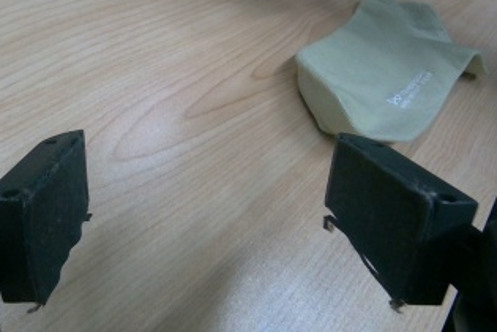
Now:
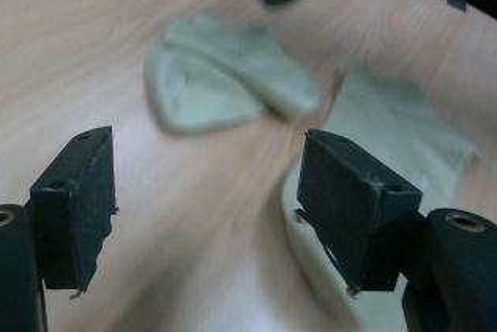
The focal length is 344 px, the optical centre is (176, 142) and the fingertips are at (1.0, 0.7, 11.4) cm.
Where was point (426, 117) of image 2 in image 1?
[439, 37]
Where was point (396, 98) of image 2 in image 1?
[411, 16]
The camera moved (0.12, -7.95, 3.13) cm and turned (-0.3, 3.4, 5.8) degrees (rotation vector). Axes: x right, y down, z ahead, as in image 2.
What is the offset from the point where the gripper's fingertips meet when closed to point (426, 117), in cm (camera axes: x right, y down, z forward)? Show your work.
Match in image 1: (439, 37)
Lens distortion: small
Without the rotation = (439, 37) rotated by (0.3, -3.4, -5.8) degrees = (397, 15)
Shift in y = 15 - 117 = -102 px
Pixels from centre = 15 - 142 = -127 px
Depth = (focal length * move down - pixels from centre * move ahead) / shift = (344 * (-7.95) - (-127) * 3.13) / (-102) = (-2734.8 - (-397.51)) / (-102) = -2337.29 / (-102) = 22.9 cm
Right of the camera: about 16.9 cm
Down from the camera: about -1.7 cm
From the fingertips = (right, down, depth) - fingertips = (16.9, -1.7, 22.9) - (1.0, 0.7, 11.4) = (15.9, -2.4, 11.5) cm
Between the fingers? no
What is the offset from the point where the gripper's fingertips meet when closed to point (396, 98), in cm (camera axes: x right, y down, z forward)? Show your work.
Match in image 1: (411, 16)
Lens distortion: small
Without the rotation = (411, 16) rotated by (0.3, -3.4, -5.8) degrees = (369, -3)
Shift in y = -3 - 98 = -101 px
Pixels from centre = -3 - 142 = -145 px
Depth = (focal length * move down - pixels from centre * move ahead) / shift = (344 * (-7.95) - (-145) * 3.13) / (-101) = (-2734.8 - (-453.85)) / (-101) = -2280.95 / (-101) = 22.6 cm
Right of the camera = (x - centre x) * depth / focal length = (396 - 176) * 22.6 / 344 = 14.5 cm
Down from the camera = (y - centre y) * depth / focal length = (98 - 142) * 22.6 / 344 = -2.9 cm
From the fingertips = (right, down, depth) - fingertips = (14.5, -2.9, 22.6) - (1.0, 0.7, 11.4) = (13.5, -3.6, 11.2) cm
Between the fingers? no
